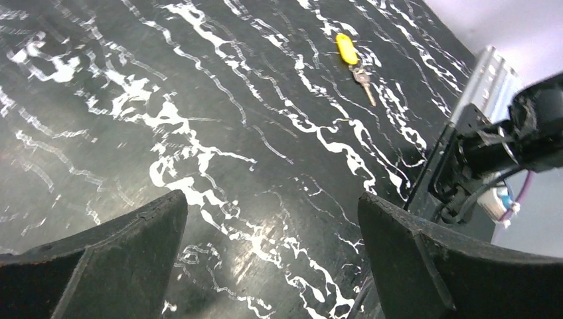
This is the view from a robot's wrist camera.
Query: Can you tell me whether the silver key is more than 64 centimetres from the gripper's fingertips in a straight line?
(a) No (b) Yes
Result: a
Query: Which horizontal direction in the frame should the gripper slide to get away from the yellow tag?
(a) right (b) left
Result: b
Query: If the camera-carrying gripper advances 19 centimetres, do the fingertips stop short of the point even with the yellow tag?
(a) No (b) Yes
Result: b
